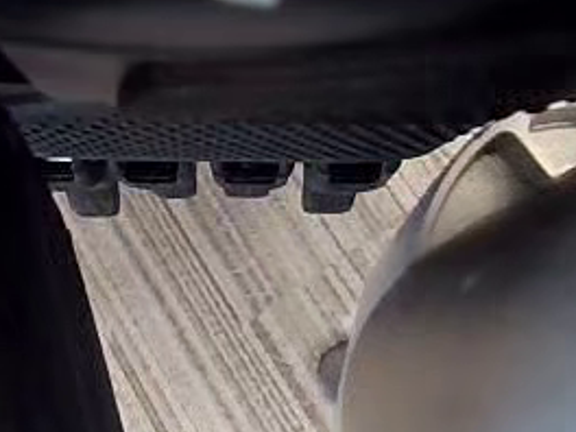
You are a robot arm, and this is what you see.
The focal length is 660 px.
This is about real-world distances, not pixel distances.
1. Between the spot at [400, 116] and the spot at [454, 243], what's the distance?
~1.7 centimeters
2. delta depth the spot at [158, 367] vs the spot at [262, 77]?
~56.8 centimeters
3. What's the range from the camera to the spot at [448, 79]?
~7.1 centimeters
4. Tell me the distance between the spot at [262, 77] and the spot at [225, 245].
~58.6 centimeters
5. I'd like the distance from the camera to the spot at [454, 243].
~7.2 centimeters
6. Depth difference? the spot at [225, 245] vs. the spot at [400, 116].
~57.1 centimeters
